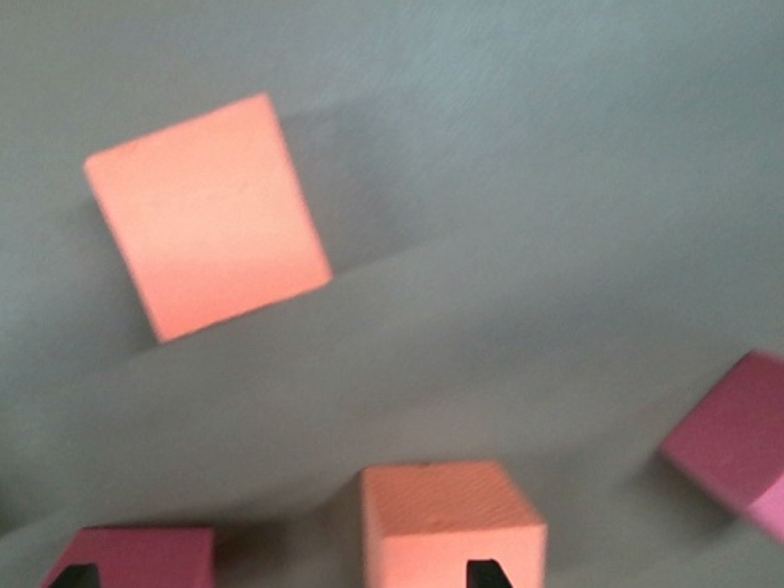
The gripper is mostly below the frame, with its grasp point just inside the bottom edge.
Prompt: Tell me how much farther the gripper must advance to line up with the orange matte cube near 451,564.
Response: Roughly 0.056 meters.

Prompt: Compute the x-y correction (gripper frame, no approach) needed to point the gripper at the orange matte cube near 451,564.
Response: 0.056 meters to the right; 0.027 meters down.

